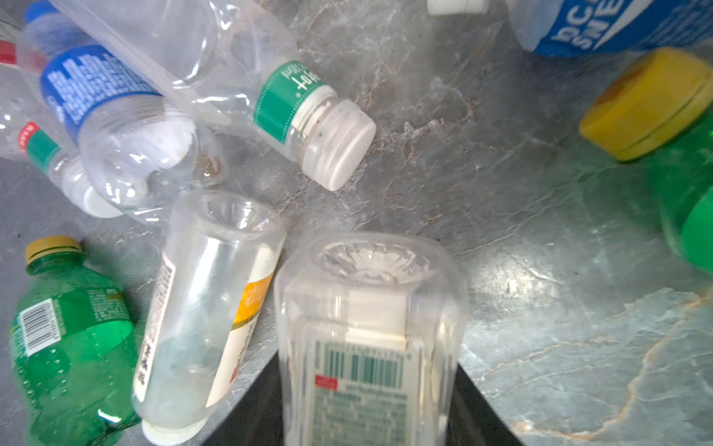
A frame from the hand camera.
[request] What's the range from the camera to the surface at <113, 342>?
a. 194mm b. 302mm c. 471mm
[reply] a
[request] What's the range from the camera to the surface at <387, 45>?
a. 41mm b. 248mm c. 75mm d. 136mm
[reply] d
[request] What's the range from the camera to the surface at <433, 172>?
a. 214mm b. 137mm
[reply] b
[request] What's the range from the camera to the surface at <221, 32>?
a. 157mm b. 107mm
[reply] b
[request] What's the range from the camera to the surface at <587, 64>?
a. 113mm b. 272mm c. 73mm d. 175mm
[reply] a
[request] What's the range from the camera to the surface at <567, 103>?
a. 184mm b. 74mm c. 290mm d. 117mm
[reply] d
